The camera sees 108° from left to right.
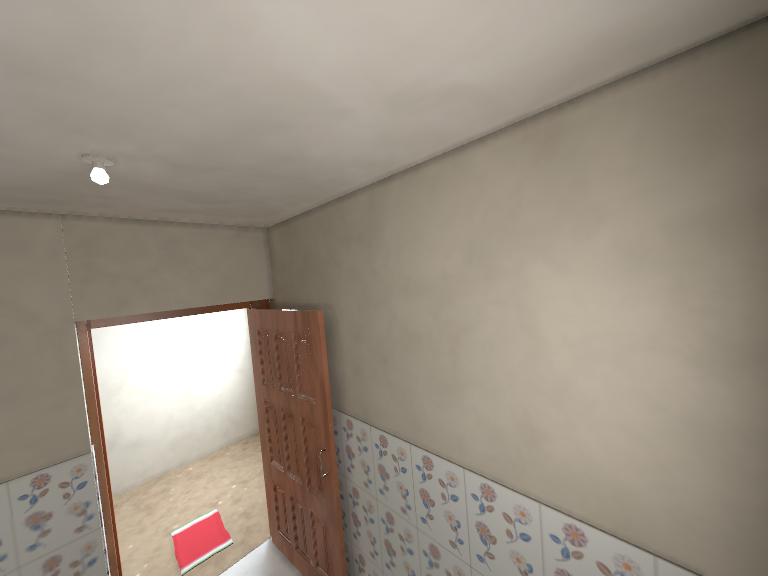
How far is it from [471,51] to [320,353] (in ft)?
5.15

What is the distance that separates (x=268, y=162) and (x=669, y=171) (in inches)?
50.21

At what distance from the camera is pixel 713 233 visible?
0.68m

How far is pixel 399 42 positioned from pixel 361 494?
216.2cm

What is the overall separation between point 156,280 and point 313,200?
1.18m

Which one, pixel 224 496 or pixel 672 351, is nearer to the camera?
pixel 672 351

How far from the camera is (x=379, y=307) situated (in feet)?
4.96

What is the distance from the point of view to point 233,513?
9.107ft

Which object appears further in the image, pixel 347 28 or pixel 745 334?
pixel 745 334

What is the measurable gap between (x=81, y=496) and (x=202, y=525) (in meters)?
1.53

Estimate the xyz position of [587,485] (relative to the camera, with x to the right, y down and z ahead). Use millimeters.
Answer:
(661, 641, 913)

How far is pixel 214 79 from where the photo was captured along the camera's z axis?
2.149ft

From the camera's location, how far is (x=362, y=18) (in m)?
0.53

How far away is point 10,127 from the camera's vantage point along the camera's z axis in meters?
0.77

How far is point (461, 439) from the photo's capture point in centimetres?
122.9

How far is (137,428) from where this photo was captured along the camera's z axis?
10.845ft

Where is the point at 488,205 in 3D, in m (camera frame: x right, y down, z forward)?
(0.393, -0.310, 1.057)

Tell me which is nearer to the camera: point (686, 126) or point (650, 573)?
point (686, 126)

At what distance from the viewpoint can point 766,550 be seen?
66.9 centimetres

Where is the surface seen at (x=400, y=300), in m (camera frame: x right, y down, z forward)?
(0.082, 0.062, 1.404)

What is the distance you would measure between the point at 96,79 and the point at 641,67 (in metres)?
1.32

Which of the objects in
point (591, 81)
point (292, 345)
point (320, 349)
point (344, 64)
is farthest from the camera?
point (292, 345)

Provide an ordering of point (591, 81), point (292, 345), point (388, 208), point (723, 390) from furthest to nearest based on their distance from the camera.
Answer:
point (292, 345), point (388, 208), point (591, 81), point (723, 390)
